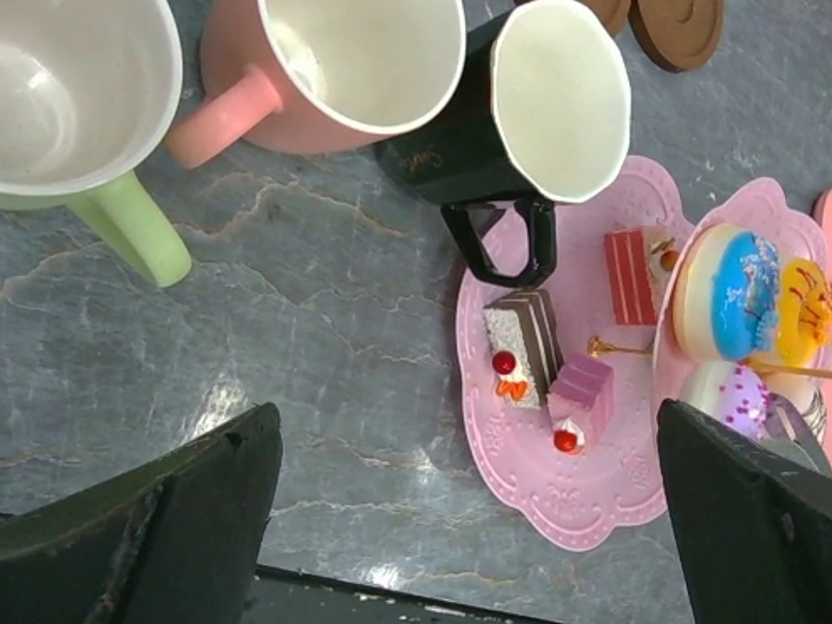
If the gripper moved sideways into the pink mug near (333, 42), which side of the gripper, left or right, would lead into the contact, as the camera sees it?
left

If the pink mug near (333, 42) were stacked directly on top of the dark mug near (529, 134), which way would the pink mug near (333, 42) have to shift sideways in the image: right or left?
right

